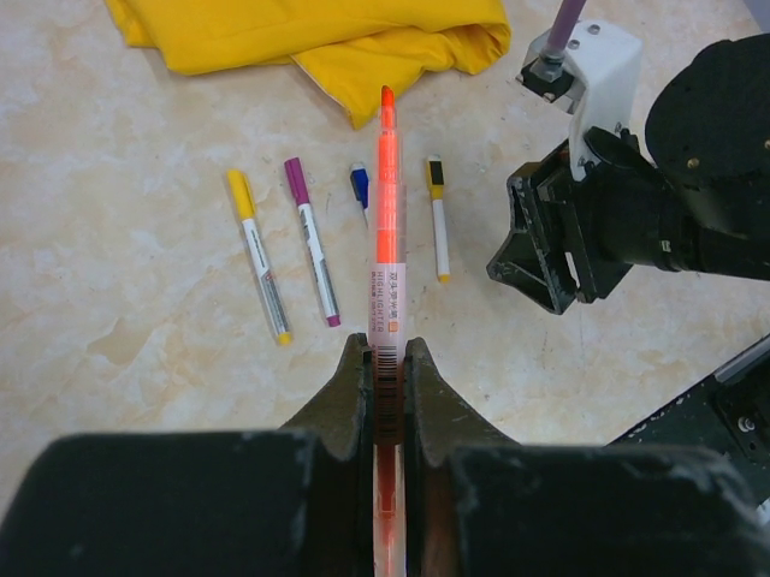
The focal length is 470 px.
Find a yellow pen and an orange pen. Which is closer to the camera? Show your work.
Yellow pen: pixel (238, 185), depth ≈ 36.1 cm
Orange pen: pixel (389, 203), depth ≈ 11.7 cm
Depths: 11.7 < 36.1
Closer: orange pen
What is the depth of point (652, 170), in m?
0.251
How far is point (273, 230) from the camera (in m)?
0.371
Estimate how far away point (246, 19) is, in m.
0.367
